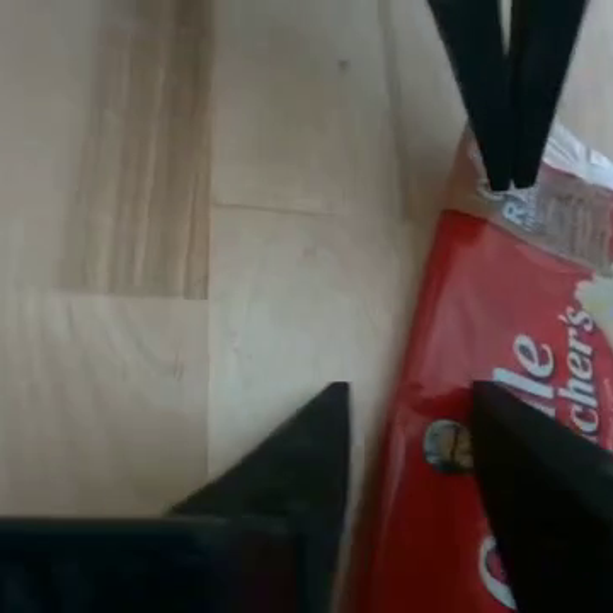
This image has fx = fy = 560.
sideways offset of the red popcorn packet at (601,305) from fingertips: 4.4 centimetres right
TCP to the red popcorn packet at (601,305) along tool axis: 2.0 centimetres
